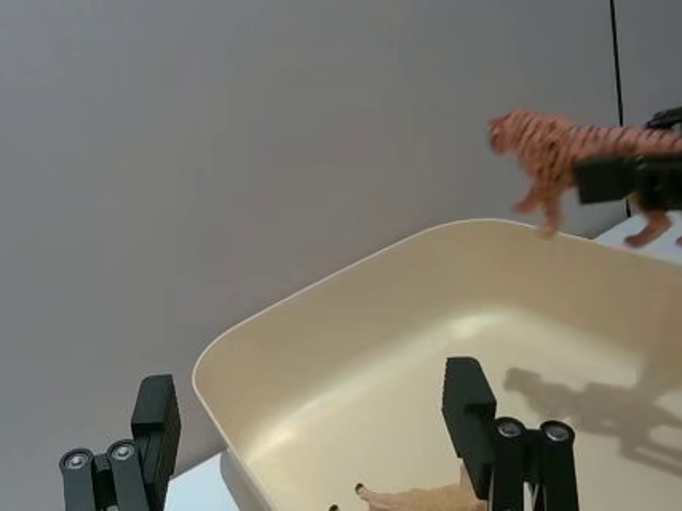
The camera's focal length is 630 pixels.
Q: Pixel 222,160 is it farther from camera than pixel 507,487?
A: yes
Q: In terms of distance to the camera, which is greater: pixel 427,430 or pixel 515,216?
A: pixel 515,216
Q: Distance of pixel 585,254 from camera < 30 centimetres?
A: no
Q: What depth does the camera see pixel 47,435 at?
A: 35.1 centimetres
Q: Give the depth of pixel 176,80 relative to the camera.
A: 34.6 centimetres
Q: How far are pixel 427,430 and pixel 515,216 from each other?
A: 20.8 centimetres
